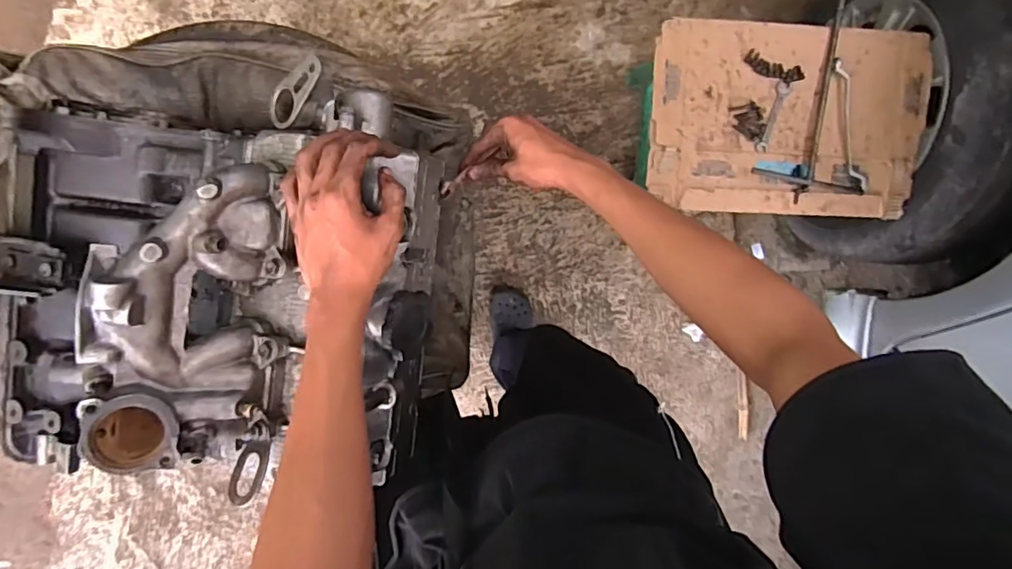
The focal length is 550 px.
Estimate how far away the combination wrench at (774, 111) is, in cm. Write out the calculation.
Edges: (786, 82), (756, 149)
Actual size across the line of sight ≈ 11.3 cm
Size in the image = √((786 − 756)² + (149 − 82)²) = 73 px
Depth = focal length × actual size / size in the image = 550 × 11.3 / 73 = 85.1 cm
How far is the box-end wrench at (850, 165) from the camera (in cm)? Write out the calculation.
Edges: (836, 58), (859, 193)
Actual size across the line of sight ≈ 21.2 cm
Size in the image = √((859 − 836)² + (193 − 58)²) = 137 px
Depth = focal length × actual size / size in the image = 550 × 21.2 / 137 = 85.1 cm
